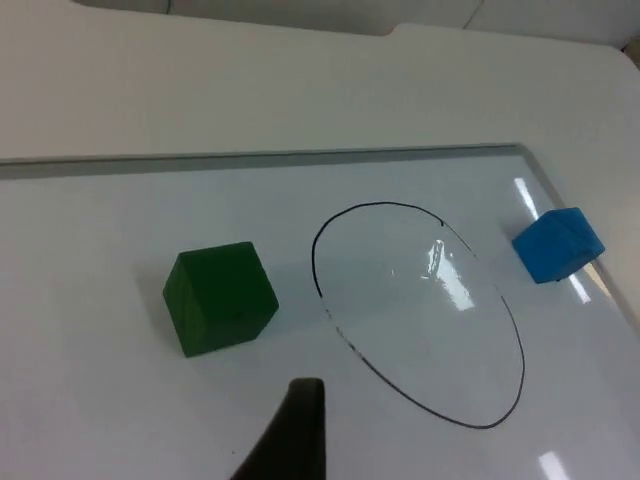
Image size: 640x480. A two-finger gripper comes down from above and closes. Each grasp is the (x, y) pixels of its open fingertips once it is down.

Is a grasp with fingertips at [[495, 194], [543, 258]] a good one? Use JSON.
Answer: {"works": false, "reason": "finger_hits_object"}

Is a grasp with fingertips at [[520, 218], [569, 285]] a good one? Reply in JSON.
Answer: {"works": true}

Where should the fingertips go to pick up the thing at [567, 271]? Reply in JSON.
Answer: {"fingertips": [[522, 220], [585, 279]]}

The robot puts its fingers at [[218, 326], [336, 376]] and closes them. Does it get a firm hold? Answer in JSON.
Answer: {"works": false, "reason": "finger_hits_object"}

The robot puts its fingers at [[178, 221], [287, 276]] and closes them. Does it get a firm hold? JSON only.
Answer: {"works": false, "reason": "slips"}

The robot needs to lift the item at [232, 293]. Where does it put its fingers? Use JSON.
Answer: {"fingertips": [[156, 275], [277, 327]]}

